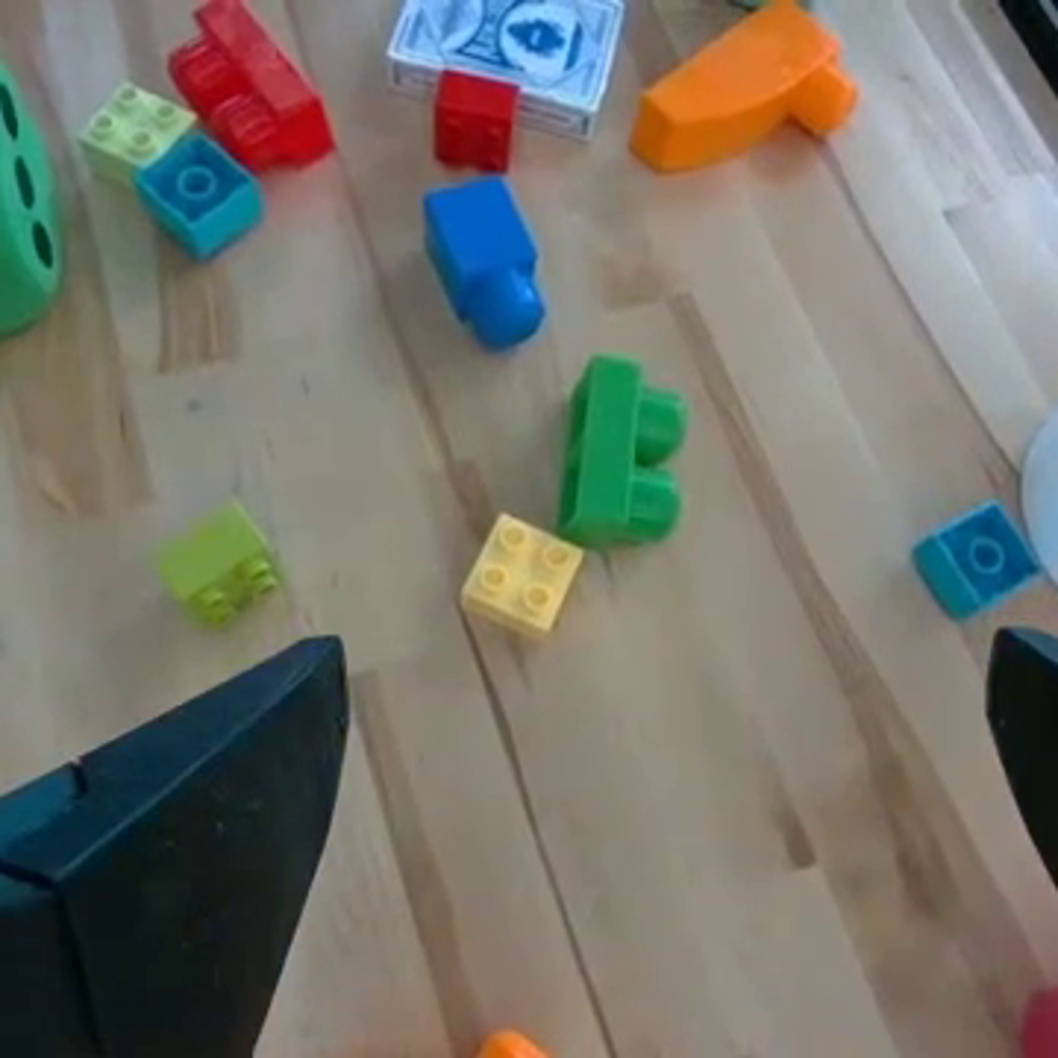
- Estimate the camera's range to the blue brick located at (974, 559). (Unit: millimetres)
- 352 millimetres
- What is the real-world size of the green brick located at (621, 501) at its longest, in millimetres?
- 66 millimetres
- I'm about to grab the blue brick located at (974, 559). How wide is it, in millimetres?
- 37 millimetres
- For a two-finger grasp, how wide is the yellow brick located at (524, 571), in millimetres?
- 31 millimetres
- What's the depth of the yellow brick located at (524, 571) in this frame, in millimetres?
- 324 millimetres
